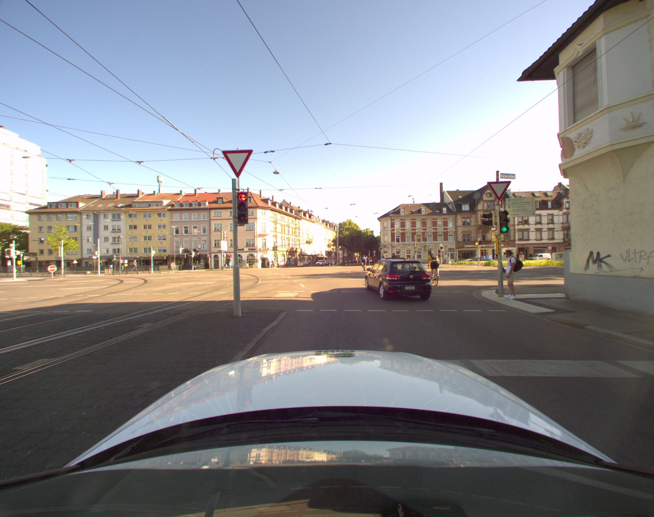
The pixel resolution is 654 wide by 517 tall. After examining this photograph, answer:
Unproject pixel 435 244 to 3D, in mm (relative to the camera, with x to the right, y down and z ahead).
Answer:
(24355, -2845, 57189)

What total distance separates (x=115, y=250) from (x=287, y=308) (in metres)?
71.9

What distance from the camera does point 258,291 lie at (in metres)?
10.9

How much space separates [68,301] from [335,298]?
1035cm

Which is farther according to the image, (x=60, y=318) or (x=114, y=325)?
(x=60, y=318)

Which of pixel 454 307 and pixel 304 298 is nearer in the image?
pixel 454 307

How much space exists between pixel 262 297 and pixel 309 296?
1759mm

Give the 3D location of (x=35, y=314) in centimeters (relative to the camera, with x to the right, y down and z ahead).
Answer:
(-844, 162, 698)

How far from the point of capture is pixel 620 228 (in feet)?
20.5

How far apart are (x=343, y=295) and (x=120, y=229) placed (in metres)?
71.0

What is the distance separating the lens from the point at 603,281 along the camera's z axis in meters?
6.59

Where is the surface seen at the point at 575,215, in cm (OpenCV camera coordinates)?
(736, -124, 739)

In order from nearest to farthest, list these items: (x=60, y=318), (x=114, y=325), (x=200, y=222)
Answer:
(x=114, y=325) → (x=60, y=318) → (x=200, y=222)

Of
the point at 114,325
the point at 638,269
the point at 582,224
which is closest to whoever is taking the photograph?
the point at 114,325

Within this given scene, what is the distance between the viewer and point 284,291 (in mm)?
10880

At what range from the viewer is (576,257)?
7.41 metres

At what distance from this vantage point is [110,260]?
6100cm

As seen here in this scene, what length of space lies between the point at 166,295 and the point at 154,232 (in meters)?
60.1

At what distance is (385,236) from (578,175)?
52.4 meters

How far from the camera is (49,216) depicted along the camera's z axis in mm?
59305

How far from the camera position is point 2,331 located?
5.24 metres

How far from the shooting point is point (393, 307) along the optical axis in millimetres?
7467

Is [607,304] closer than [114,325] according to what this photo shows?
No
